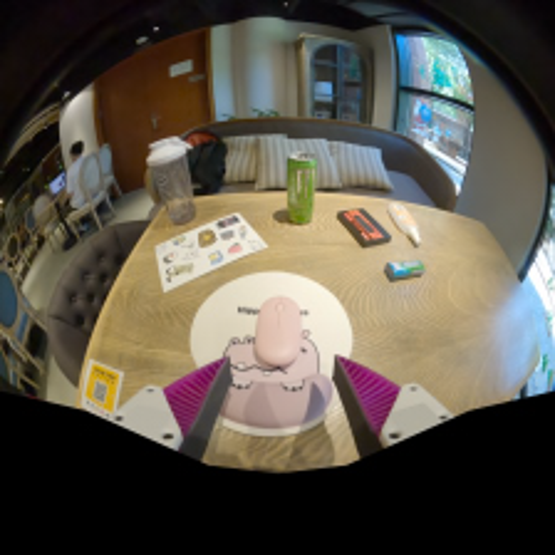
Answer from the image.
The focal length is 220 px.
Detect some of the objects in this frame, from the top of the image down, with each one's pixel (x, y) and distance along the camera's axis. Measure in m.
1. striped pillow: [241, 162]; 1.148 m
2. black backpack: [206, 162]; 1.086 m
3. clear plastic shaker bottle: [167, 162]; 0.356 m
4. striped pillow: [355, 164]; 1.042 m
5. green soda can: [301, 167]; 0.366 m
6. striped pillow: [271, 169]; 1.034 m
7. black and red box: [360, 224]; 0.438 m
8. white sticker sheet: [199, 251]; 0.416 m
9. small blue green battery: [410, 268]; 0.342 m
10. round white hippo mat: [231, 310]; 0.320 m
11. pink computer mouse: [278, 335]; 0.272 m

